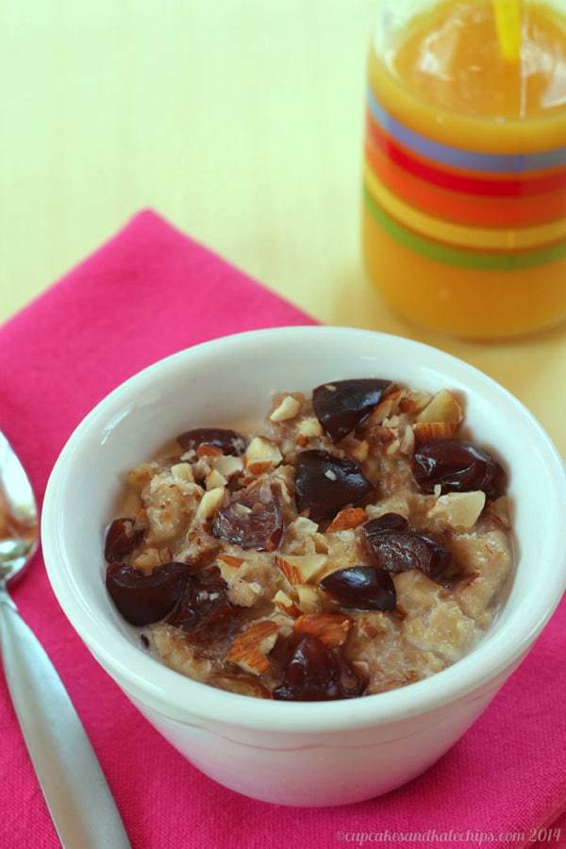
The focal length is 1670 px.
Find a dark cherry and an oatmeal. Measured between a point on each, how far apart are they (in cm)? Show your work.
Dark cherry: at (317, 674), depth ≈ 35.3 cm
Oatmeal: at (317, 545), depth ≈ 38.0 cm
Offset across the image ≈ 2.5 cm
Depth offset = 38.0 - 35.3 = 2.7 cm
Straight-line distance = √(offset across the image² + depth offset²) = √(2.5² + 2.7²) = 3.7 cm
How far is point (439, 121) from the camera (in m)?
0.458
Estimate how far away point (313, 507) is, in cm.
38.8
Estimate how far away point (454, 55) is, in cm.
46.4
